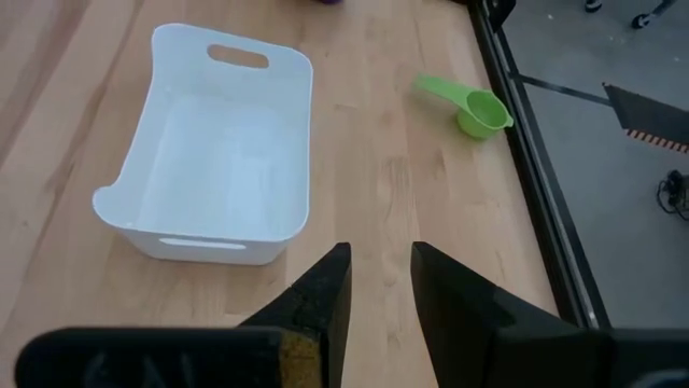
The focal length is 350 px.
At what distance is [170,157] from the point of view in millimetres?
324

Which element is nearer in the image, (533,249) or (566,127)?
(533,249)

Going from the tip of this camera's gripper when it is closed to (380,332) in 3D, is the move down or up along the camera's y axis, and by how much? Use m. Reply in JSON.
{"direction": "down", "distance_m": 0.102}

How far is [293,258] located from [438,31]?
0.460m

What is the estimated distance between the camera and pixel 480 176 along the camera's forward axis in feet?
1.448

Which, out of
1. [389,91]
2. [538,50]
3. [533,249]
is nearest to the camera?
[533,249]

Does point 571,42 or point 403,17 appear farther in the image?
point 571,42

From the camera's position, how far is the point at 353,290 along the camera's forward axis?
1.049 ft

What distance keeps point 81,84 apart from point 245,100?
6.07 inches

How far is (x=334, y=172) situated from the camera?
1.231ft

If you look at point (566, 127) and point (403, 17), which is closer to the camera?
point (403, 17)

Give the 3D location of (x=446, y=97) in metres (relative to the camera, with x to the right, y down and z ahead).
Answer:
(0.129, -0.128, 0.450)

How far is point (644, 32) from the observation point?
3352 mm

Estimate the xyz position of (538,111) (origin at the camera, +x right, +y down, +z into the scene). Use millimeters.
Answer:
(1212, -534, 2179)

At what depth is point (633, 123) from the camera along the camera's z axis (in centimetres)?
247.5

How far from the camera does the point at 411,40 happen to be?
1.757 feet

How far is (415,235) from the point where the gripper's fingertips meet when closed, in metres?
0.268

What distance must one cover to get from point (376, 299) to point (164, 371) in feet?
0.985

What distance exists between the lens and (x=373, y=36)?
0.511m

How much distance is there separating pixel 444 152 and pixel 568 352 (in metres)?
0.418

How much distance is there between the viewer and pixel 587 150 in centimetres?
215.0

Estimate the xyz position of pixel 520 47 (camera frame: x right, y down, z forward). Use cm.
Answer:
(125.6, -107.0, 249.2)

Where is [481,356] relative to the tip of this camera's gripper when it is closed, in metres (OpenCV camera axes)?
(0.014, 0.010, -0.047)

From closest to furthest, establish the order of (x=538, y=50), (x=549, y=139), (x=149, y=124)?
1. (x=149, y=124)
2. (x=549, y=139)
3. (x=538, y=50)

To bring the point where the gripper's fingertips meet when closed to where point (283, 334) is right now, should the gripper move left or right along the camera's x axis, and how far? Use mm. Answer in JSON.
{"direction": "left", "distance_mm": 17}

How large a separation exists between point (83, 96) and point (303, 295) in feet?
1.223

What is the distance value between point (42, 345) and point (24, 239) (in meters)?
0.309
